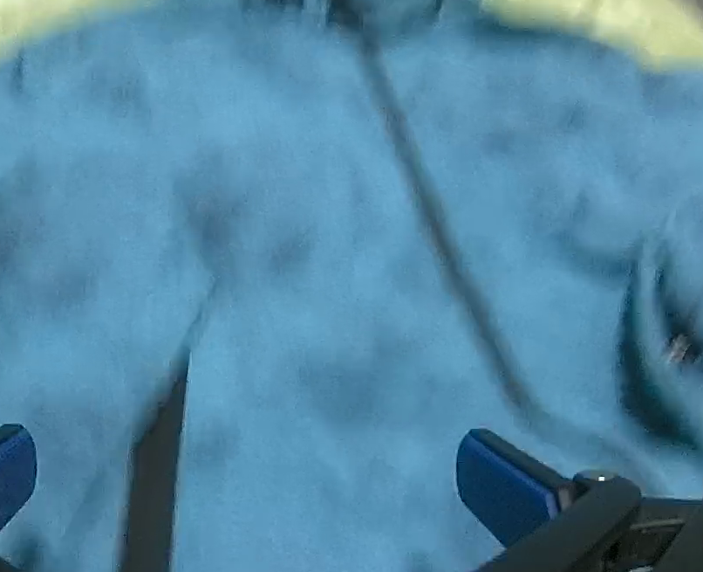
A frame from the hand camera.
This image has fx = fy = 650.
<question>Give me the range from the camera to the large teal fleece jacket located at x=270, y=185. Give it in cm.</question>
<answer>40.2</answer>
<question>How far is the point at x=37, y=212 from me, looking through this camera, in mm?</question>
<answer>318</answer>
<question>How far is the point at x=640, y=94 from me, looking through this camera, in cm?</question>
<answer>56.5</answer>
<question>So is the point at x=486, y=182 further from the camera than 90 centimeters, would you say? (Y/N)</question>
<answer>N</answer>
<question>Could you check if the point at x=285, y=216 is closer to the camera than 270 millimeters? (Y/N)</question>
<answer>N</answer>
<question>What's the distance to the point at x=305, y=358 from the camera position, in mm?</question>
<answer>311</answer>
